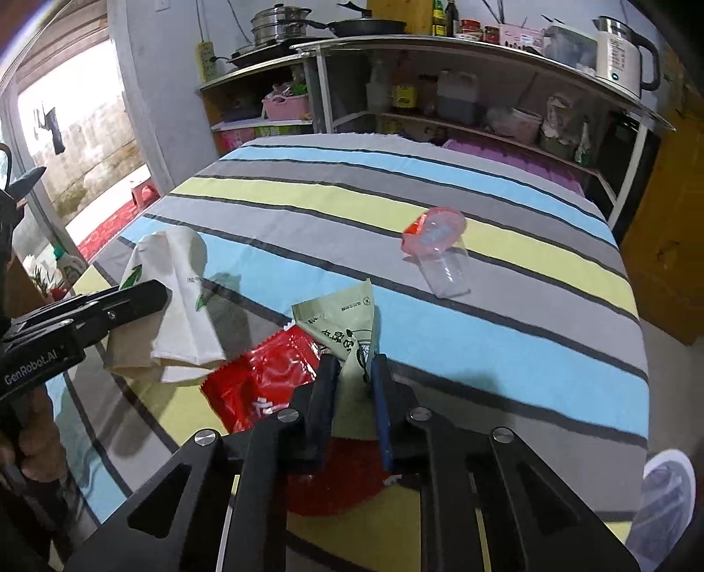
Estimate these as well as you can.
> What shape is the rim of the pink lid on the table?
Round
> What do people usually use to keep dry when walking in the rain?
An umbrella
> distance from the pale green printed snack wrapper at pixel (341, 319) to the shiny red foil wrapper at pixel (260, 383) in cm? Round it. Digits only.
5
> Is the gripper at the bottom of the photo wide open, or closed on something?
Closed on a wrapper
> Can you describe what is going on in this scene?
A black gripper reaches over a table covered with a striped cloth, where some wrappers and a small clear cup are lying. Another gripper is visible on the left by a crumpled white item. Behind the table are shelves with pots, bottles and containers, and a bright doorway is on the left.
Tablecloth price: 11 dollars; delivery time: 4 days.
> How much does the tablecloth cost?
11 dollars
